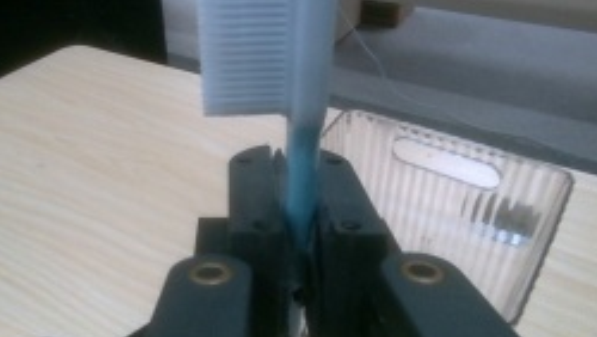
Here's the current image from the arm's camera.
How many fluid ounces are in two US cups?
16 fluid ounces

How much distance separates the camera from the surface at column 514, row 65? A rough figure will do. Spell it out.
two hundred six centimetres

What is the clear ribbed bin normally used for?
Holding or storing small items

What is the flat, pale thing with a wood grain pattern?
A table top

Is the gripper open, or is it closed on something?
It is closed on a pale blue object.

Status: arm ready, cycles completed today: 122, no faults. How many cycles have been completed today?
122 cycles

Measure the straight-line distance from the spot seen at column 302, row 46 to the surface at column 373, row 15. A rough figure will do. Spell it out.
two hundred forty-one centimetres

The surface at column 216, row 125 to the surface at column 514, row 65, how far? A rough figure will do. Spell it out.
one hundred eighty-four centimetres

